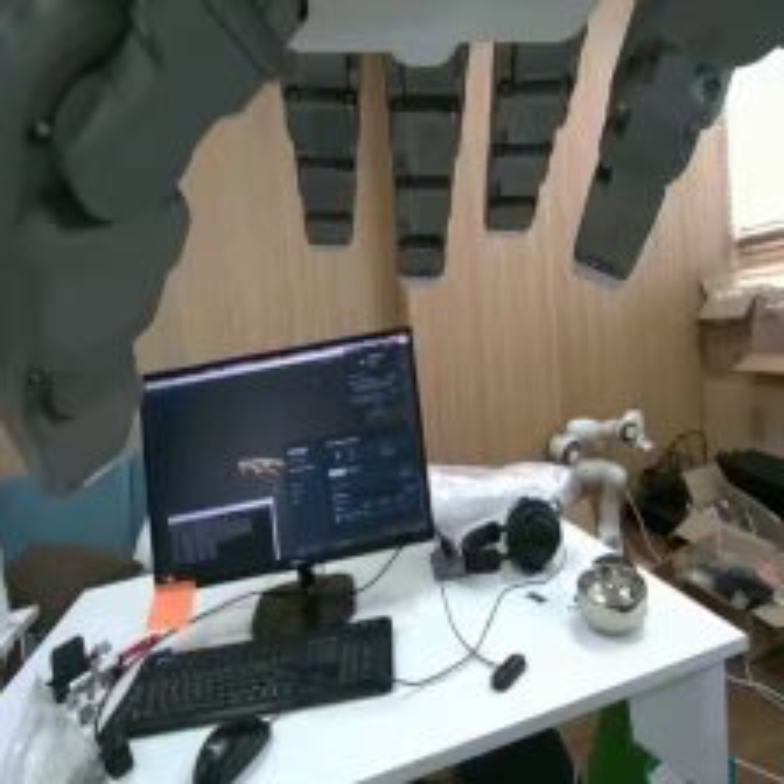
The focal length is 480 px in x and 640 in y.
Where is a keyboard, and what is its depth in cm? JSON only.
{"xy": [264, 673], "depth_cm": 77.1}
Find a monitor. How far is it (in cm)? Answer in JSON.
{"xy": [292, 460], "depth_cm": 93.3}
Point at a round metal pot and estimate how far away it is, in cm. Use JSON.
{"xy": [610, 596], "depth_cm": 77.3}
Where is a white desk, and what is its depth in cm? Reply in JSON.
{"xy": [523, 649], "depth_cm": 76.6}
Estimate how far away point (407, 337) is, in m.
0.974
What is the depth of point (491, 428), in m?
2.601
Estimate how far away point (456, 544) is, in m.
1.058
